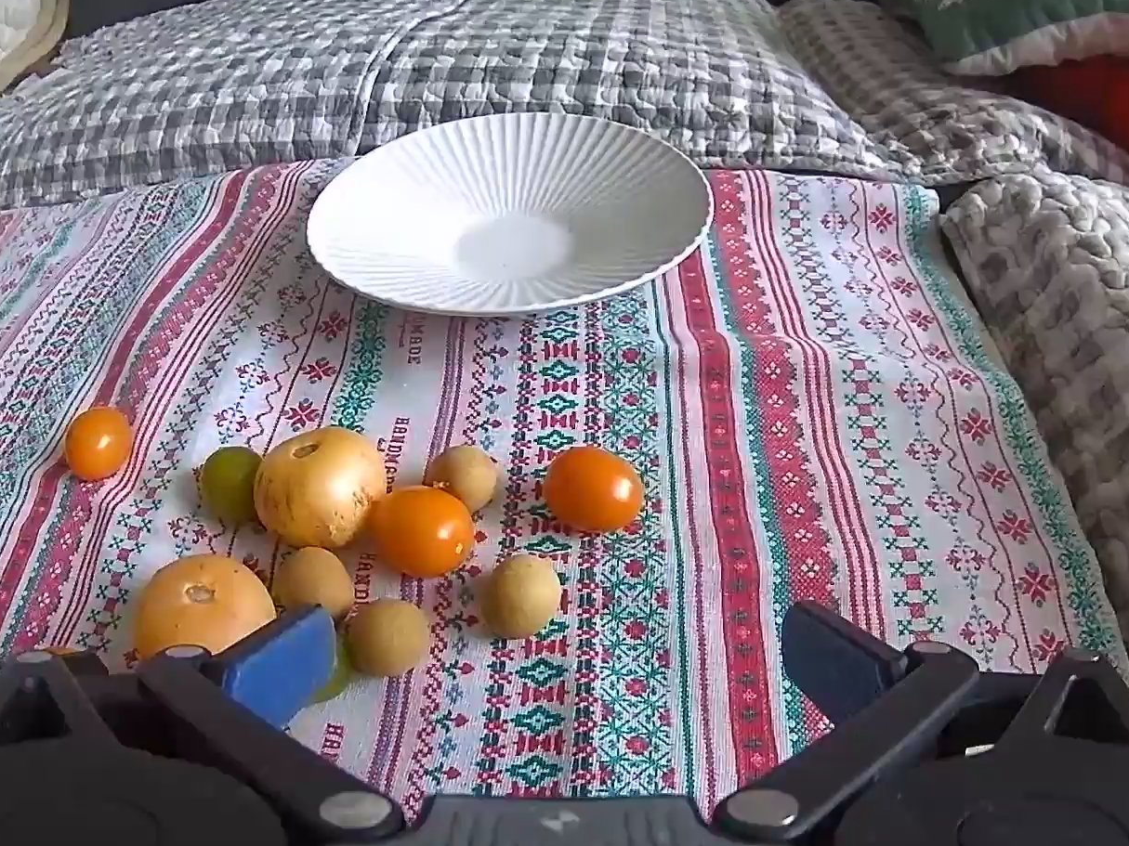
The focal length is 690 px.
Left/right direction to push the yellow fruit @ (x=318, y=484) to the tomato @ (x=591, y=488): right.
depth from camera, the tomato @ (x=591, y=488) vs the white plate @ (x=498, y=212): closer
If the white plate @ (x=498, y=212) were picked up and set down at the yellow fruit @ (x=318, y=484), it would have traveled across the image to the left.
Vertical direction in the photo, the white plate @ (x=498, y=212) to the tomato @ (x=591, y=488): down.
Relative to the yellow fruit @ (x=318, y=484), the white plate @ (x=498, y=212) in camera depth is farther.
